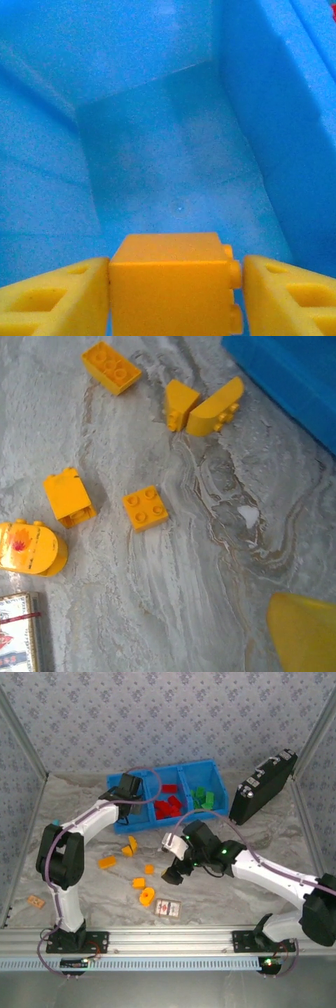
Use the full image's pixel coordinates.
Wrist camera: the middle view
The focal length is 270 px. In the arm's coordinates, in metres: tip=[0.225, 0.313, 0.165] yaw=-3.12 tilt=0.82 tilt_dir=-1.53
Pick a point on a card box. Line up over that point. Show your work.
Card box: pixel (14, 637)
Spot straight below the gripper: (137, 610)
Offset right in the image ≈ -0.095 m
Offset up in the image ≈ -0.018 m
Image right, in the arm's axes = (cos(yaw), sin(yaw)) = (cos(-3.12), sin(-3.12)) = (-1.000, -0.022)
Image up, in the arm's axes = (-sin(yaw), cos(yaw)) = (0.022, -1.000)
Move = offset right × image right + offset up × image up = -0.095 × (-1.000, -0.022) + (-0.018) × (0.022, -1.000) = (0.095, 0.020) m
Target = tip + move = (0.225, 0.313) + (0.095, 0.020) = (0.320, 0.333) m
Length of the move = √(0.095² + 0.020²) = 0.097 m
Lined up before moving (within 0.02 m)? 0.097 ≥ 0.02, so no
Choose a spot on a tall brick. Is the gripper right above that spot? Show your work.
Tall brick: pixel (68, 497)
Spot straight below the gripper: (137, 610)
Offset right in the image ≈ -0.056 m
Offset up in the image ≈ 0.090 m
Image right, in the arm's axes = (cos(yaw), sin(yaw)) = (cos(-3.12), sin(-3.12)) = (-1.000, -0.022)
Image up, in the arm's axes = (-sin(yaw), cos(yaw)) = (0.022, -1.000)
Move = offset right × image right + offset up × image up = -0.056 × (-1.000, -0.022) + 0.090 × (0.022, -1.000) = (0.058, -0.089) m
Target = tip + move = (0.225, 0.313) + (0.058, -0.089) = (0.283, 0.224) m
Length of the move = √(0.058² + (-0.089)²) = 0.106 m
Lined up (within 0.02 m)? 0.106 ≥ 0.02, so no
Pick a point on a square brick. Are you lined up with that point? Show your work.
Square brick: pixel (145, 507)
Spot straight below the gripper: (137, 610)
Offset right in the image ≈ 0.009 m
Offset up in the image ≈ 0.084 m
Image right, in the arm's axes = (cos(yaw), sin(yaw)) = (cos(-3.12), sin(-3.12)) = (-1.000, -0.022)
Image up, in the arm's axes = (-sin(yaw), cos(yaw)) = (0.022, -1.000)
Move = offset right × image right + offset up × image up = 0.009 × (-1.000, -0.022) + 0.084 × (0.022, -1.000) = (-0.007, -0.084) m
Target = tip + move = (0.225, 0.313) + (-0.007, -0.084) = (0.218, 0.229) m
Length of the move = √((-0.007)² + (-0.084)²) = 0.084 m
Lined up (within 0.02 m)? 0.084 ≥ 0.02, so no
